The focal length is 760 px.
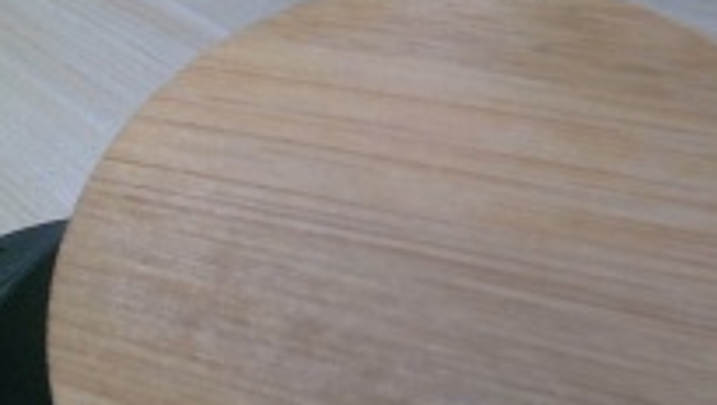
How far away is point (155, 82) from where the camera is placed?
0.201 meters

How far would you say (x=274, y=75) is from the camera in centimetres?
6.5

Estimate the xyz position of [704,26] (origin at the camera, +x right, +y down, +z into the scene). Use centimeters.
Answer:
(9.0, -4.6, 19.4)

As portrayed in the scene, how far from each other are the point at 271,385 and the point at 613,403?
0.024m

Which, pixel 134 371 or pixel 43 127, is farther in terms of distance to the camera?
pixel 43 127

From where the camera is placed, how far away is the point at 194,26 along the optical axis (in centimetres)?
21.2

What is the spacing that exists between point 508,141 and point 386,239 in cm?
1.5

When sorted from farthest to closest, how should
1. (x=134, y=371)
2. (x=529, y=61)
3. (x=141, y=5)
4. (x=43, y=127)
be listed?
(x=141, y=5) > (x=43, y=127) > (x=529, y=61) > (x=134, y=371)

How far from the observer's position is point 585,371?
0.055 metres

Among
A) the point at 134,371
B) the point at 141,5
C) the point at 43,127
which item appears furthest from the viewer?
the point at 141,5

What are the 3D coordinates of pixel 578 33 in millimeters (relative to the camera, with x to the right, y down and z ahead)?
(21, -16, 70)

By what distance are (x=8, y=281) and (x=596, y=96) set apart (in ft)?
0.195

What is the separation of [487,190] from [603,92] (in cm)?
1.6

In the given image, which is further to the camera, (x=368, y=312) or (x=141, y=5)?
(x=141, y=5)

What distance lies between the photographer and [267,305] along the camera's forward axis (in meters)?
0.053

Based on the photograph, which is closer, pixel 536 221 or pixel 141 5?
pixel 536 221

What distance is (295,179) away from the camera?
0.068 meters

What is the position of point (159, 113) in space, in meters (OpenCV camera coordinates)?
(-0.017, -0.007, 0.064)

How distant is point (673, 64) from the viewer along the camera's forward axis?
0.232 feet

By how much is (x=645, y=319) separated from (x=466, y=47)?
0.027 m

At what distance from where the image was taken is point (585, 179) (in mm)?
64

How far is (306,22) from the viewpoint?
0.224 feet
